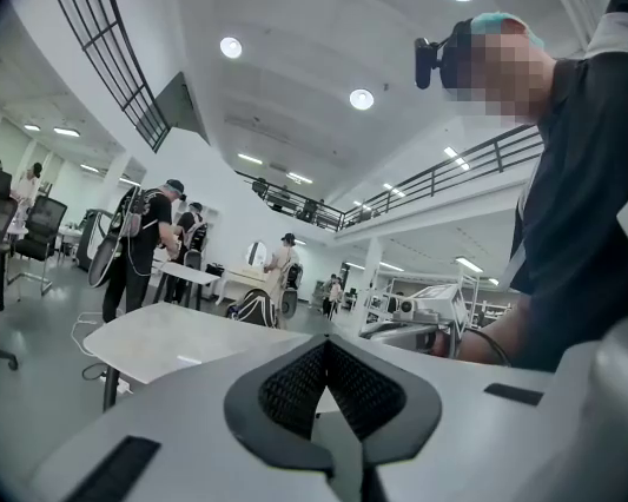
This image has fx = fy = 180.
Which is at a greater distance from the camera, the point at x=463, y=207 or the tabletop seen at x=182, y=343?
The point at x=463, y=207 is deeper.
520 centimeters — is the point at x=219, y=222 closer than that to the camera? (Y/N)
Y.
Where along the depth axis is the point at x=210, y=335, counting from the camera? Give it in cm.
Roughly 70.9 centimeters from the viewpoint.
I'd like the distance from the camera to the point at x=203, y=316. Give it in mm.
It's 885 millimeters away.
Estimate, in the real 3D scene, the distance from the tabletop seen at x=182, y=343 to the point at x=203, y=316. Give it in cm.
roughly 35.9 centimeters
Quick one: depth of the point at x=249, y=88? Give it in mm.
I'd say 4188 millimeters.
